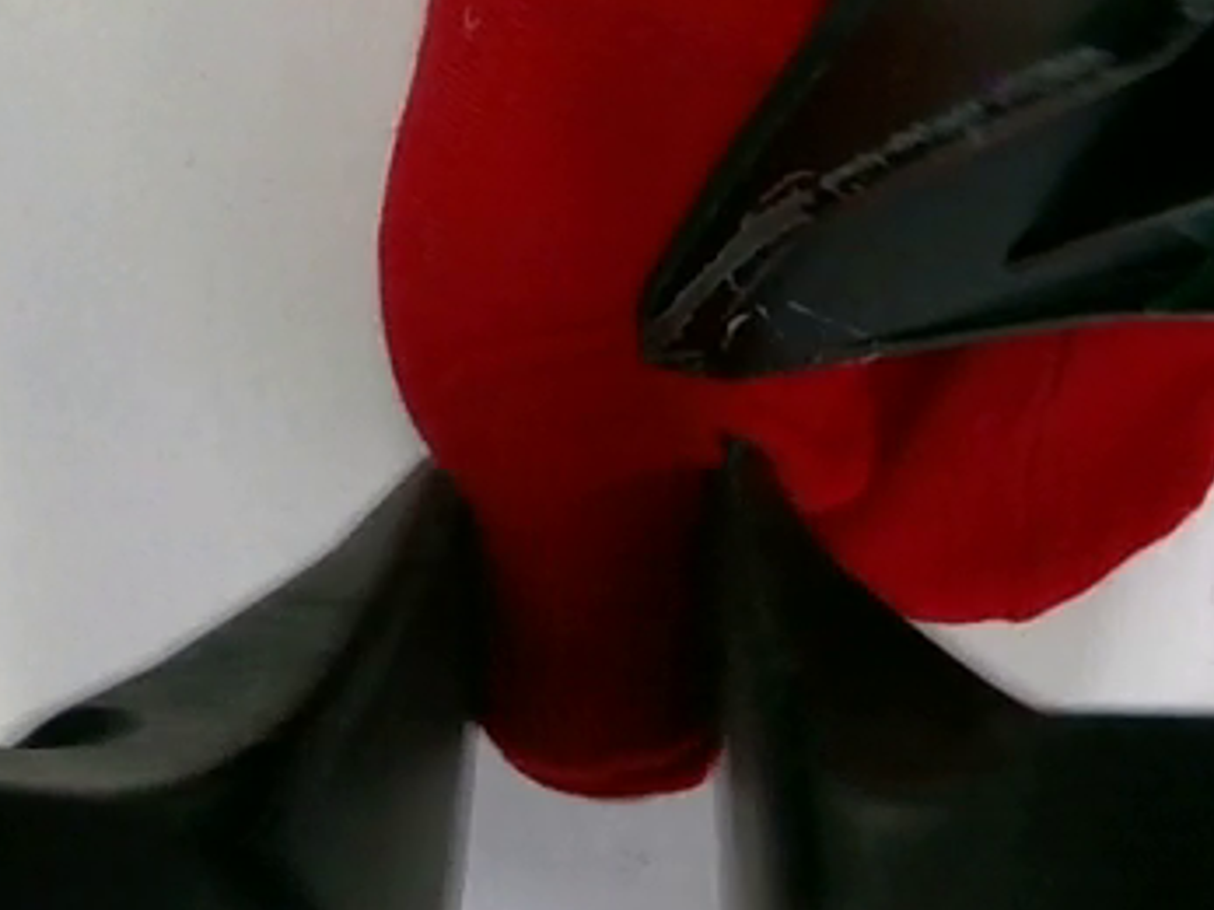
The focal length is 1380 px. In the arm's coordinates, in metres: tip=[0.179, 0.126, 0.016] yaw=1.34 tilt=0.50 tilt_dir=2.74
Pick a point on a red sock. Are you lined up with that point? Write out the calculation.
Red sock: pixel (620, 5)
Going straight down, the gripper lands at: (595, 465)
Error right in the image ≈ 0.002 m
Error up in the image ≈ 0.052 m
Image right, in the arm's axes = (cos(yaw), sin(yaw)) = (cos(1.34), sin(1.34)) = (0.229, 0.973)
Image up, in the arm's axes = (-sin(yaw), cos(yaw)) = (-0.973, 0.229)
Move = error right · image right + error up · image up = 0.002 · (0.229, 0.973) + 0.052 · (-0.973, 0.229) = (-0.050, 0.014) m
Goal = tip + move = (0.179, 0.126) + (-0.050, 0.014) = (0.129, 0.140) m
Length of the move = √((-0.050)² + 0.014²) = 0.052 m
Lined up (within 0.02 m)? 0.052 ≥ 0.02, so no
